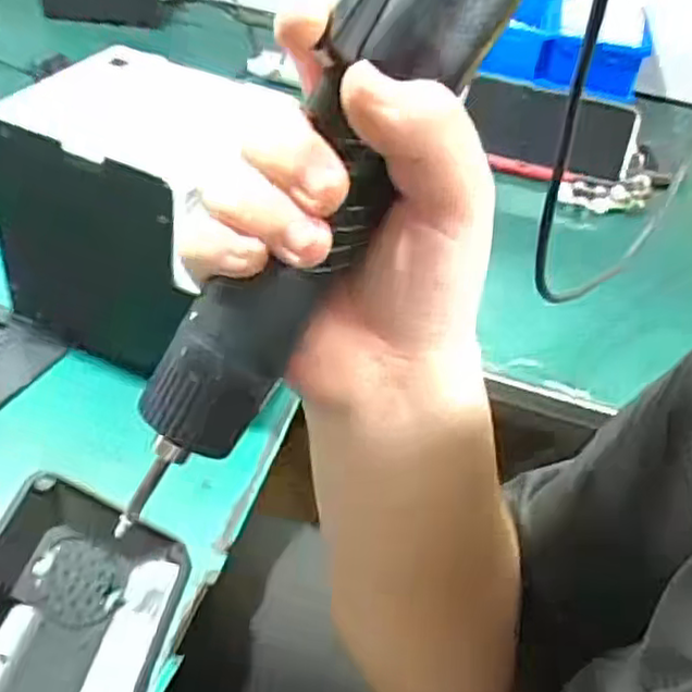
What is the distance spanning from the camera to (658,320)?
581mm

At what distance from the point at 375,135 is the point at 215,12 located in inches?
31.83

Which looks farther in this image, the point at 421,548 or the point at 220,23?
the point at 220,23

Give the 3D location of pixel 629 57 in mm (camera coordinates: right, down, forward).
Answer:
(272, -280, 724)

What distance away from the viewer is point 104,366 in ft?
1.47

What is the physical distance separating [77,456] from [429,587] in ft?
0.88

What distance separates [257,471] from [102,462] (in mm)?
134

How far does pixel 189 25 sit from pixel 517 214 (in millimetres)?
516

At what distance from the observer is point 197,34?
0.94 m

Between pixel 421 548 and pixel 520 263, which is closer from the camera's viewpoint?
pixel 421 548

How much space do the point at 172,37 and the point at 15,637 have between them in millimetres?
836

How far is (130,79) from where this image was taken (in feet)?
1.44

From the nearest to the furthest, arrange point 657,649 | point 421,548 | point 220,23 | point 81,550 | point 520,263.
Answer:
point 657,649 → point 421,548 → point 81,550 → point 520,263 → point 220,23

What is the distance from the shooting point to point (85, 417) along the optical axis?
1.500 feet

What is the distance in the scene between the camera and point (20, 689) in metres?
0.29

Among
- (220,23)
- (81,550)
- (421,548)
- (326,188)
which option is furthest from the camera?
(220,23)

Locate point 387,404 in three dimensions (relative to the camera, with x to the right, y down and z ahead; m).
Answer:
(0.013, 0.019, 0.236)

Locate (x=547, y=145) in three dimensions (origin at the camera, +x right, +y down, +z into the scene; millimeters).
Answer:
(206, -207, 767)

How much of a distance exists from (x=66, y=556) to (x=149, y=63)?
298 mm

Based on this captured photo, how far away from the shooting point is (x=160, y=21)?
0.93m

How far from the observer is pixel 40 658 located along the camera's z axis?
1.003 ft

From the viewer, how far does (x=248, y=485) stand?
1.289 feet
